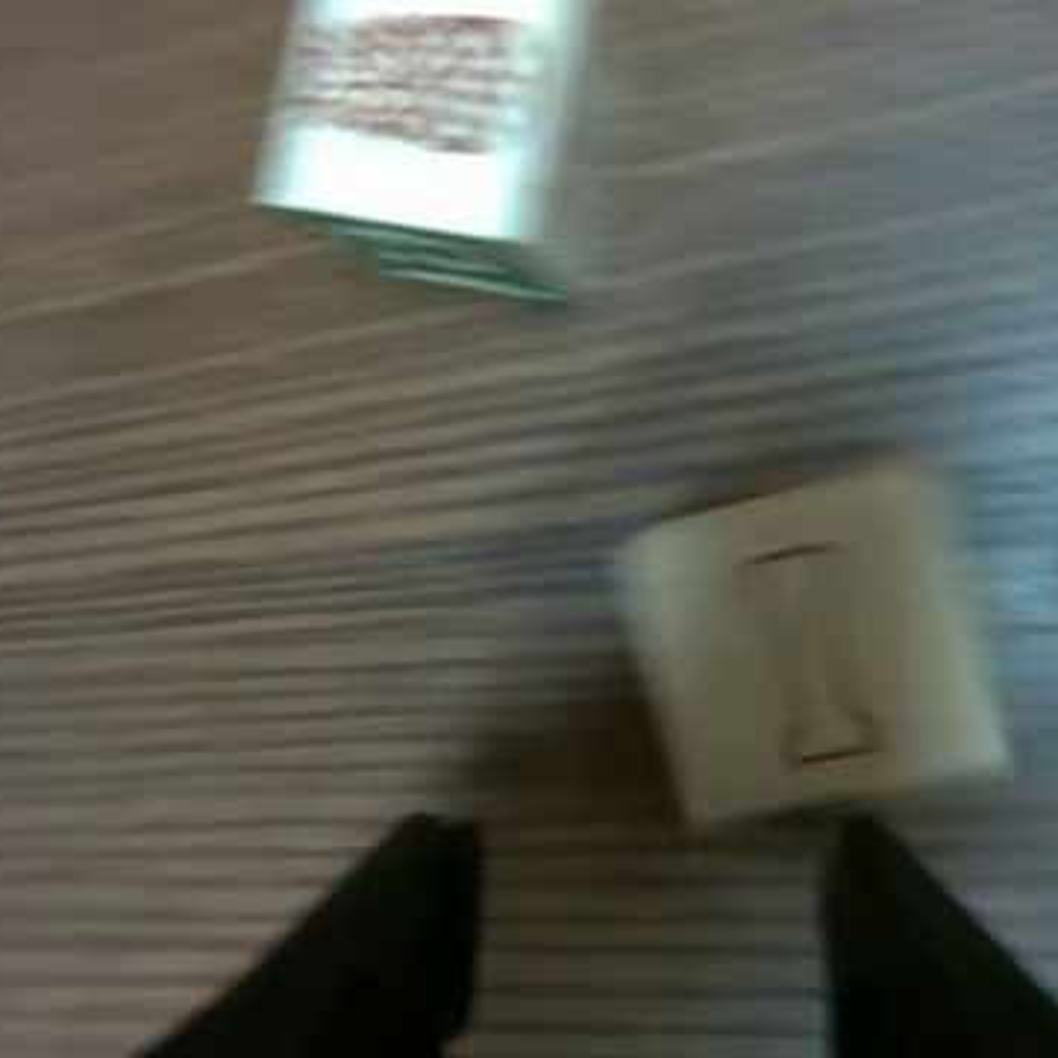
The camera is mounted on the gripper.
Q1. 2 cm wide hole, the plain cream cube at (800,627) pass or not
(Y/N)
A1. N

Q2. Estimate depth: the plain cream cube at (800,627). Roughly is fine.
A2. Around 9 cm.

